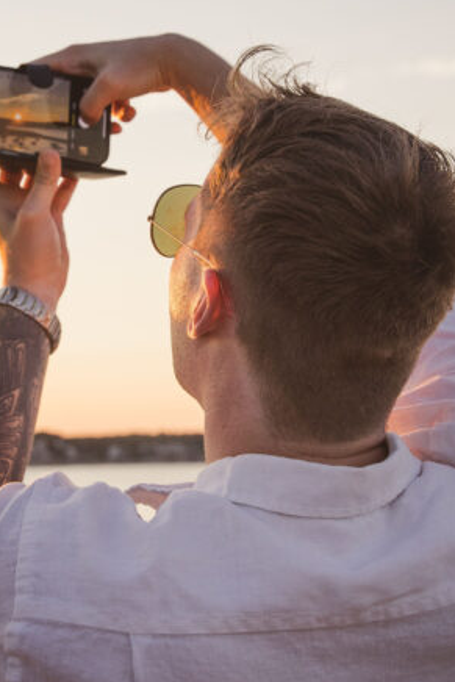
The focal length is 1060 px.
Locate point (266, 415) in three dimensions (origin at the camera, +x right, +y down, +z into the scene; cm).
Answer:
(4, 8, 120)

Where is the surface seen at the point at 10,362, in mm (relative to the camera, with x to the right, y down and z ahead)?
(-307, 29, 1486)

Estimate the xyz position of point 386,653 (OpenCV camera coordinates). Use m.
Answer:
(0.16, 0.31, 1.07)

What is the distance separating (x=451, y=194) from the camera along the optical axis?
1.21 metres

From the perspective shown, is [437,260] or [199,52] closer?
[437,260]

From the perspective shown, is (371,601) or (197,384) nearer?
(371,601)

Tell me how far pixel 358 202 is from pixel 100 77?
0.85 metres

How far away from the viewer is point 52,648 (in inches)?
38.7

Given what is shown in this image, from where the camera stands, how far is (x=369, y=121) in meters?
1.21

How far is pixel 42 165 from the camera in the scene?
1.72 meters

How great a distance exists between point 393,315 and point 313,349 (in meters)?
0.10

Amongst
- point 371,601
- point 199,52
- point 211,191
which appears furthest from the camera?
point 199,52

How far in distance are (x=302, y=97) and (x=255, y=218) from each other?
0.18 metres

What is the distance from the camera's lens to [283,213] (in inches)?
45.3

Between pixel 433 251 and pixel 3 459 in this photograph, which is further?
pixel 3 459

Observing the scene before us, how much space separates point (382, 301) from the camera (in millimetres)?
1167

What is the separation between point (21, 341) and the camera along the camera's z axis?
152 centimetres

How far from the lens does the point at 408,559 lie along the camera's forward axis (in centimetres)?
108

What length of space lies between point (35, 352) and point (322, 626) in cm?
67

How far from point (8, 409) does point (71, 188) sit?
1.82 ft

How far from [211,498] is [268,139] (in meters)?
0.41

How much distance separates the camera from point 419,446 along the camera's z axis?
1.40 metres

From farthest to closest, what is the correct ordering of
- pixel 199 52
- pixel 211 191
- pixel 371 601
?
pixel 199 52
pixel 211 191
pixel 371 601
